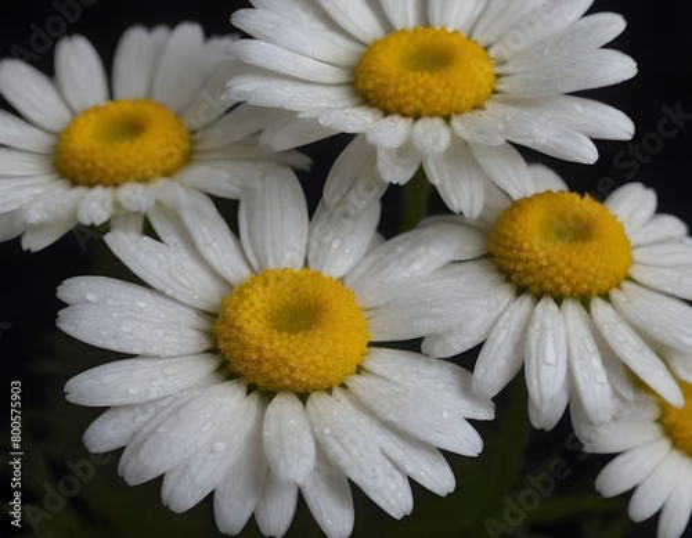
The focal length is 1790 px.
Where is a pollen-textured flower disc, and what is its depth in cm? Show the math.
Position in the image: (292, 331)
Opposite edges: (216, 322), (368, 338)
Size in pixels = √((368 − 216)² + (338 − 322)²) = 153 px
Real size ≈ 1.5 cm
Distance = focal length × real size ÷ size in pixels = 1790 × 1.5 ÷ 153 = 17.5 cm
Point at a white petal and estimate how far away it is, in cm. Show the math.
Position in the image: (130, 331)
Opposite edges: (58, 318), (212, 346)
Size in pixels = √((212 − 58)² + (346 − 318)²) = 157 px
Real size ≈ 1.5 cm
Distance = focal length × real size ÷ size in pixels = 1790 × 1.5 ÷ 157 = 17.1 cm
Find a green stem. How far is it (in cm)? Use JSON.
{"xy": [414, 201], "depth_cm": 19.2}
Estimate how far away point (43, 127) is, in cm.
20.1
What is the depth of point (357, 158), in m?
0.182
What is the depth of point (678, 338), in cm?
17.7
